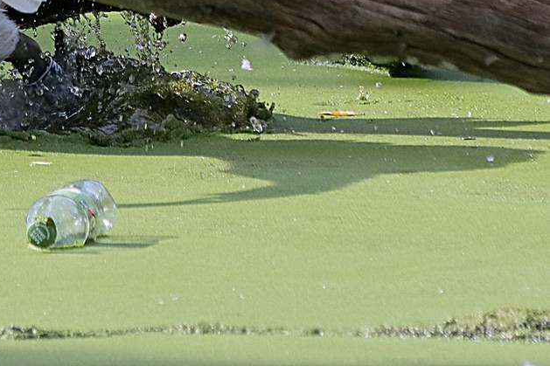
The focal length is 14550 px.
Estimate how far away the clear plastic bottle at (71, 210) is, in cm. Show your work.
Edges: (27, 240), (113, 198)
Physical size ≈ 10.4 cm
Apparent size = sqrt((113 - 27)^2 + (240 - 198)^2) = 96 px
Depth = focal length * physical size / apparent size = 14550 * 10.4 / 96 = 1576.2 cm
